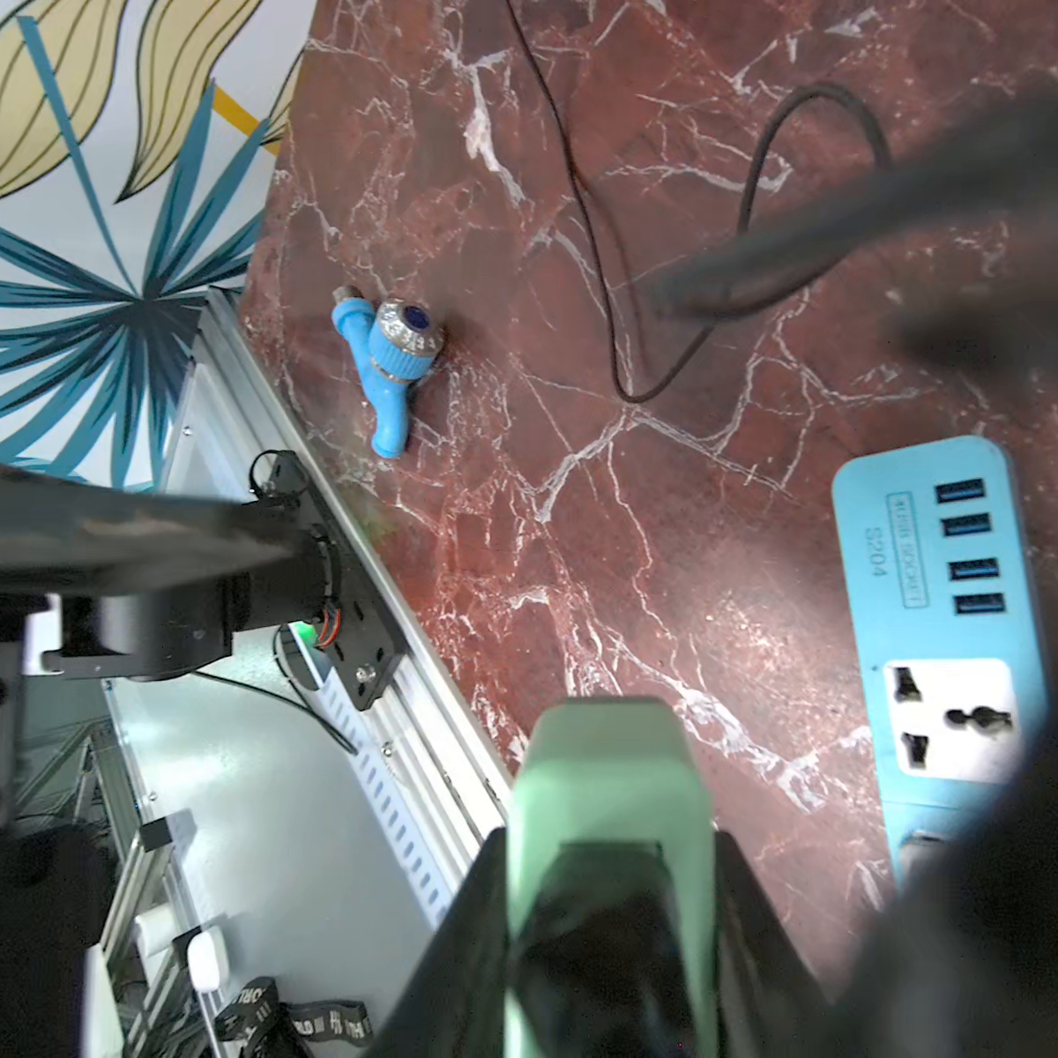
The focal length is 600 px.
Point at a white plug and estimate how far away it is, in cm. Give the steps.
Pixel: (949, 696)
Edge pixels: (952, 659), (956, 778)
Apparent span = sqrt((956 - 952)^2 + (778 - 659)^2) = 119 px
Real span: about 3.4 cm
Distance = focal length * real span / apparent span = 600 * 3.4 / 119 = 17.1 cm
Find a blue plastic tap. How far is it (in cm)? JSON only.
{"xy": [396, 339], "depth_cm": 33.5}
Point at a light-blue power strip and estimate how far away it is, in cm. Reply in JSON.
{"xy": [925, 501], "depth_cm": 18.2}
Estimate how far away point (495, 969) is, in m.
0.067
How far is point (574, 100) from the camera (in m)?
0.294
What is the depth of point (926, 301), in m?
0.206
